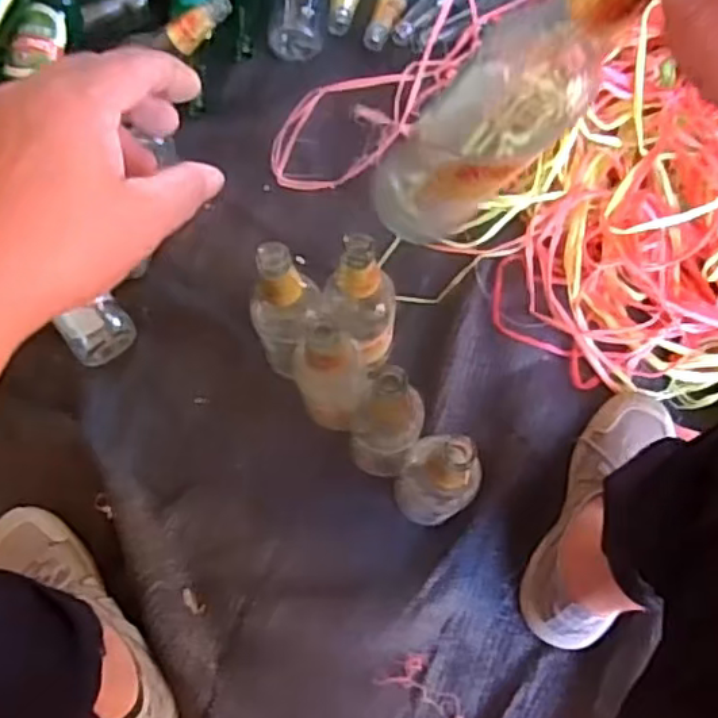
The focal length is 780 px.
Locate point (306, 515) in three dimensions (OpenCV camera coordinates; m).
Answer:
(-0.054, 0.162, 0.809)

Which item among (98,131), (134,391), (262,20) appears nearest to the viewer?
(98,131)

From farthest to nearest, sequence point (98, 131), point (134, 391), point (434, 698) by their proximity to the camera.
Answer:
point (134, 391) > point (434, 698) > point (98, 131)

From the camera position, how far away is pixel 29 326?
299 mm

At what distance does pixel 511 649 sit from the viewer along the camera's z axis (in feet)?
2.619

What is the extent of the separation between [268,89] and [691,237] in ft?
1.721

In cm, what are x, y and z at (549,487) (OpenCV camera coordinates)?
(20.1, 13.6, 83.0)

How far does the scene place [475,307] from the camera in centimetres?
87.4

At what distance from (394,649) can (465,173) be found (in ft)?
1.664

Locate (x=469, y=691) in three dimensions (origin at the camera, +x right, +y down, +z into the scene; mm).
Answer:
(111, 334, 791)

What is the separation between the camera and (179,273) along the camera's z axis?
0.892 m

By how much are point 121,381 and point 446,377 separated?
14.18 inches

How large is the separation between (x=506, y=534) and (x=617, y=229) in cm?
35.4

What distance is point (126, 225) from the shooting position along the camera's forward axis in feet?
1.051

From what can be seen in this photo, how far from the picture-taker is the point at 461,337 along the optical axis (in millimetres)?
862

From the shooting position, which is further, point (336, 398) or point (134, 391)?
point (134, 391)

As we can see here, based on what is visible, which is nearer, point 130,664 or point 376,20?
point 130,664

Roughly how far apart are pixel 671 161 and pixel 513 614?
51.8 cm

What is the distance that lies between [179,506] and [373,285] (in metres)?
0.340

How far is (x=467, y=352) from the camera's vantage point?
2.832 ft

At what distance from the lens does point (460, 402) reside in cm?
84.8

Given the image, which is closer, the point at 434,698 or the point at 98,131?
the point at 98,131

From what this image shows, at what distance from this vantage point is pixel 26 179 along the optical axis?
29.6 cm
